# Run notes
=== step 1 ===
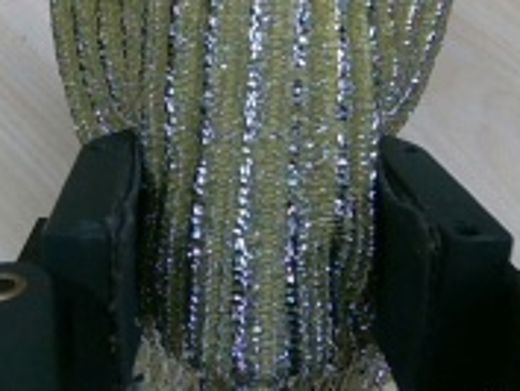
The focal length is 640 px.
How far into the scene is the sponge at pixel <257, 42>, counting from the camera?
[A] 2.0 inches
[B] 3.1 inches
B
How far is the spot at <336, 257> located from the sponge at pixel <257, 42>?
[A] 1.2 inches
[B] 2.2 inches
A
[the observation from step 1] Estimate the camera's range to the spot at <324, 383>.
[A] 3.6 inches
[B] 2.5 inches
A
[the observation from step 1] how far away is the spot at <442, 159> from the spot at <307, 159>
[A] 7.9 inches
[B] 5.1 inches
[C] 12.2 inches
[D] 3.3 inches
B
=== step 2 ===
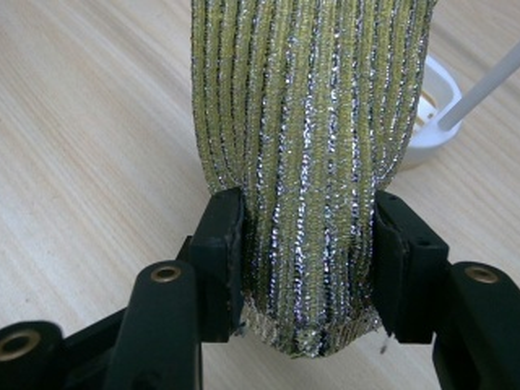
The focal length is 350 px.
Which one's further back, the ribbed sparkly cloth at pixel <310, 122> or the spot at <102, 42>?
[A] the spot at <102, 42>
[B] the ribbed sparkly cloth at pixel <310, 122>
A
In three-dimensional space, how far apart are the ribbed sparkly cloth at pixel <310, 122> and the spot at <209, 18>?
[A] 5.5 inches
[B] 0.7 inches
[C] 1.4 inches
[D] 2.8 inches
C
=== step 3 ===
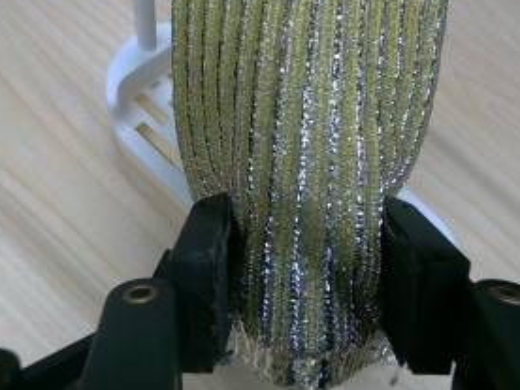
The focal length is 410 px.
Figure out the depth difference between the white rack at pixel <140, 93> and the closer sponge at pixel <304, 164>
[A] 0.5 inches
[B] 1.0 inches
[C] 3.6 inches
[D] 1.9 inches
C
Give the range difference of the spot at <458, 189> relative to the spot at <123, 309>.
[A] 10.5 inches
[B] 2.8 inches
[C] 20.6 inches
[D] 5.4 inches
D
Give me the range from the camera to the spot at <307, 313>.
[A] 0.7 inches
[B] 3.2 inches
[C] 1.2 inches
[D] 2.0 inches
B
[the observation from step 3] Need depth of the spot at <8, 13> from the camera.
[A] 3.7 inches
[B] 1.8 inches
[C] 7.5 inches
C
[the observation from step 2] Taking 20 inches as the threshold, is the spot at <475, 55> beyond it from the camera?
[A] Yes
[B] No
B
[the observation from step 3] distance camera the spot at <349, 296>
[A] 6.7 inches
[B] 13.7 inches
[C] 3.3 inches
C
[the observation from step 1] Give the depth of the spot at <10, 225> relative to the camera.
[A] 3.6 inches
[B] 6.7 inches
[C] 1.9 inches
B
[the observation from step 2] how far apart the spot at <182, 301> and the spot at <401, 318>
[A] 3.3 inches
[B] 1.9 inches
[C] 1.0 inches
B
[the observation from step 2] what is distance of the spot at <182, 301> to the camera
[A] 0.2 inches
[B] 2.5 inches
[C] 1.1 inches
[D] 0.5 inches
B
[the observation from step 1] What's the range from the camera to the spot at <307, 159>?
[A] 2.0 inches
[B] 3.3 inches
B
